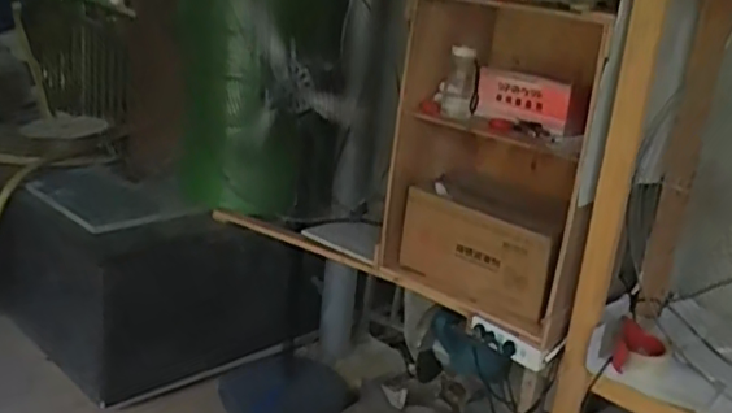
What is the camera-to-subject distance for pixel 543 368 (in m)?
1.803

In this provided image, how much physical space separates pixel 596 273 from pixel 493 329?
0.964 ft

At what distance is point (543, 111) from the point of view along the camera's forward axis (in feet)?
5.939

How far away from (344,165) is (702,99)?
1152 millimetres

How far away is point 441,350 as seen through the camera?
7.382 feet

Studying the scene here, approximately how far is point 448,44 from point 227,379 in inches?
57.14

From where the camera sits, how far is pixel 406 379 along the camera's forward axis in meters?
2.801

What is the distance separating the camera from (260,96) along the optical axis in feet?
7.237

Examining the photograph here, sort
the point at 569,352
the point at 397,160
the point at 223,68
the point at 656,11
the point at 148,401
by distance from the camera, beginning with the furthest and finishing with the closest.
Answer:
1. the point at 148,401
2. the point at 223,68
3. the point at 397,160
4. the point at 569,352
5. the point at 656,11

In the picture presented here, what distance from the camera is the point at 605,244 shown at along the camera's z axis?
167.7 cm

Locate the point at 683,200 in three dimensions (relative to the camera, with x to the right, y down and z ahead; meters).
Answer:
(0.758, -0.014, 1.856)

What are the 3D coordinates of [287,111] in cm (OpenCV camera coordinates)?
(-21.8, -26.4, 215.3)

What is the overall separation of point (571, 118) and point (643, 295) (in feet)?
1.651

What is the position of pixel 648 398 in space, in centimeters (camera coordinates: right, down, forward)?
(60.9, 41.3, 167.6)

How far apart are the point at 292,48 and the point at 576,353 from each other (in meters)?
1.100

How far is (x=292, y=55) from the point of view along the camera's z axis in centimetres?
215.7

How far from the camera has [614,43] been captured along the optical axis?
1560 millimetres

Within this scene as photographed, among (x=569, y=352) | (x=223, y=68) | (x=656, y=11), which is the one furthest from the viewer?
(x=223, y=68)

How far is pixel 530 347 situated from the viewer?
1831mm

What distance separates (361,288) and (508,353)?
3.474 ft

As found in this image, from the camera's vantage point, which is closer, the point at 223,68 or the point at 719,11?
the point at 719,11

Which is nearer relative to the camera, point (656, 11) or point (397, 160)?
point (656, 11)
